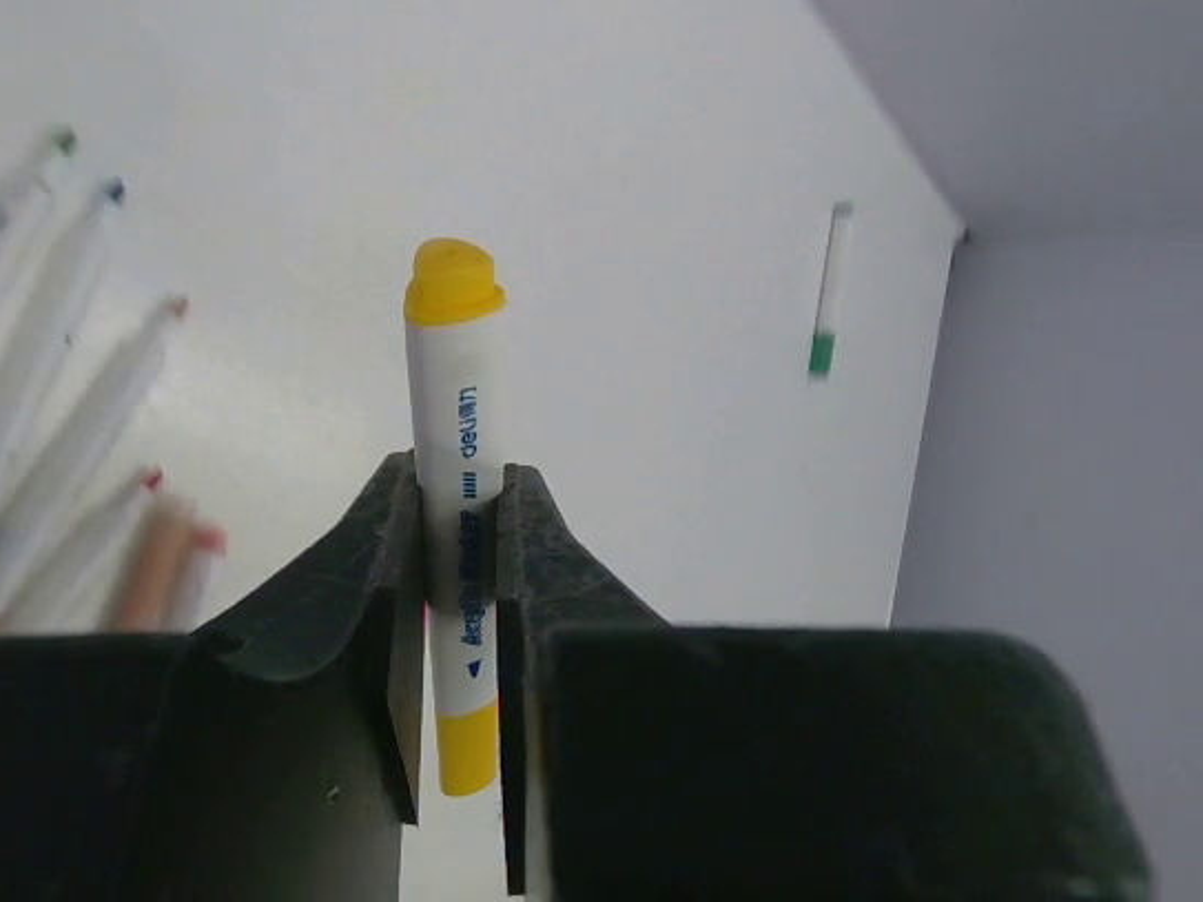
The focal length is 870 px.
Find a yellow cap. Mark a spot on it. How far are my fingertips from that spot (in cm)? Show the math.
Where the fingertips would meet: pixel (466, 477), depth ~ 14.9 cm
Yellow cap: pixel (453, 291), depth ~ 11.1 cm
Forward = object depth - fingertip depth = 11.1 - 14.9 = -3.8 cm
Right of the fingertips ~ 0.0 cm
Down from the fingertips ~ -2.8 cm
Distance = sqrt(forward**2 + right**2 + down**2) = sqrt((-3.8)**2 + 0.0**2 + (-2.8)**2) = 4.7 cm
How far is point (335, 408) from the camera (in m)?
0.32
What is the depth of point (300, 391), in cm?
31.3
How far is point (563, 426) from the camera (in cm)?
41.4
